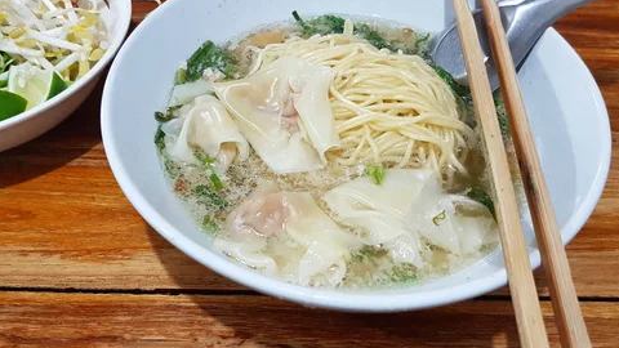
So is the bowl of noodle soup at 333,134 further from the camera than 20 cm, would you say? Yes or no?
Yes
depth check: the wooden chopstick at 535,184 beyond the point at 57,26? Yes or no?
No
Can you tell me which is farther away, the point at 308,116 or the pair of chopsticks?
point at 308,116
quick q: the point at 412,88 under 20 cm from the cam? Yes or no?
No
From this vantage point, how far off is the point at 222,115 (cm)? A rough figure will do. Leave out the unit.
37
